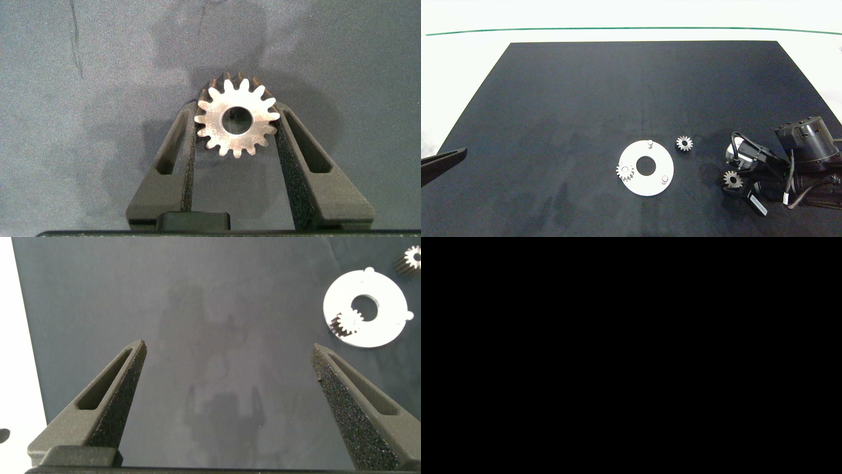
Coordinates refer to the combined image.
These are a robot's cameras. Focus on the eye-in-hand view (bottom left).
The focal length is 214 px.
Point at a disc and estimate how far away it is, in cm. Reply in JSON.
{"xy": [388, 309], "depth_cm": 37.2}
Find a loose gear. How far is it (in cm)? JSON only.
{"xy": [410, 261], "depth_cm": 36.6}
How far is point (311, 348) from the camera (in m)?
0.373
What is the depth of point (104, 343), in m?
0.385
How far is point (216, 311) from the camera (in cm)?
38.7
